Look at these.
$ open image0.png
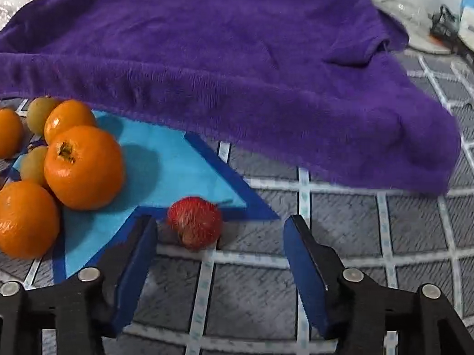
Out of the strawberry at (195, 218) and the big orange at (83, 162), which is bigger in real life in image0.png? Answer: big orange
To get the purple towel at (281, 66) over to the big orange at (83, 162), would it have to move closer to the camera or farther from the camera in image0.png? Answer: closer
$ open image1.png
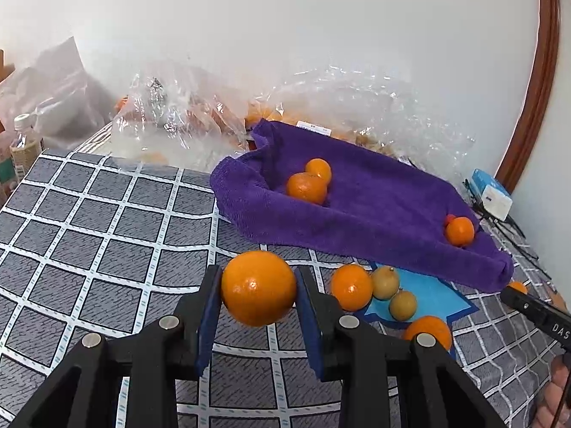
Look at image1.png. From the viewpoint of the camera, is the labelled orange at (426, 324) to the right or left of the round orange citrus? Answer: right
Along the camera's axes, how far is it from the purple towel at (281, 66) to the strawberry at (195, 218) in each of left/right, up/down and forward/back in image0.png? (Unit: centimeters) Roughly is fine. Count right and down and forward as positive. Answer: -5, 9, -7
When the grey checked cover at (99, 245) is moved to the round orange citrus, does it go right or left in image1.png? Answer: right
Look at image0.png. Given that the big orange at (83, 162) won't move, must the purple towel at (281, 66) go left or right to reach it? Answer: left
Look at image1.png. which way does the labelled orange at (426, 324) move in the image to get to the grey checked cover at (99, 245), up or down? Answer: up
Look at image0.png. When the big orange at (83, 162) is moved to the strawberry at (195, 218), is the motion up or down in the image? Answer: down
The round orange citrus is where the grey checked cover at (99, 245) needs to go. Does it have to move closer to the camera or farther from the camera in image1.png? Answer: closer
